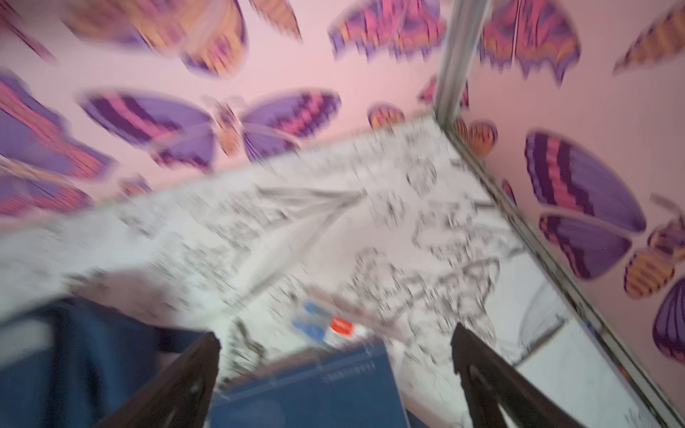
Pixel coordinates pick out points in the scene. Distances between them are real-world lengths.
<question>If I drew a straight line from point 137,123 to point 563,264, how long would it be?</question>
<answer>643 mm</answer>
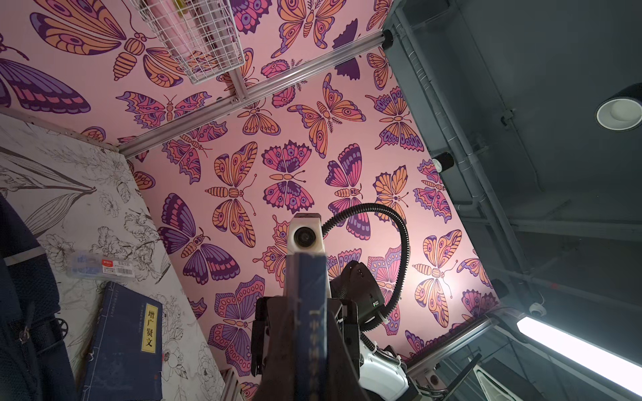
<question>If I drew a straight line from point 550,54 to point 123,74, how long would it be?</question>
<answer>2523 mm</answer>
